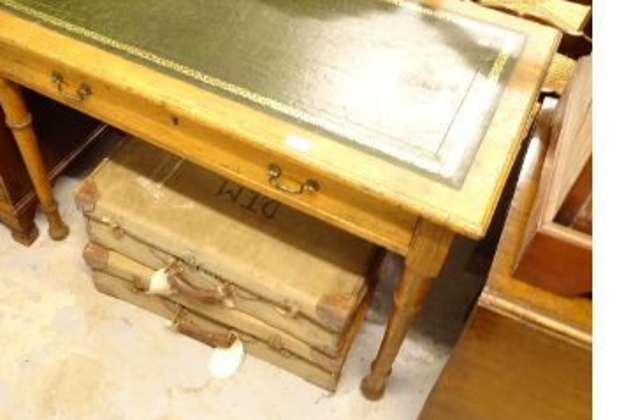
The estimate for the length of the stacked suitcase @ (x=224, y=260) is 0.65 m.
The segment joining the wooden furniture leg @ (x=21, y=134) and the stacked suitcase @ (x=224, y=260) has a length of 0.53 m.
The estimated depth of the oak writing desk @ (x=269, y=79) from the camera is 1.48 m.
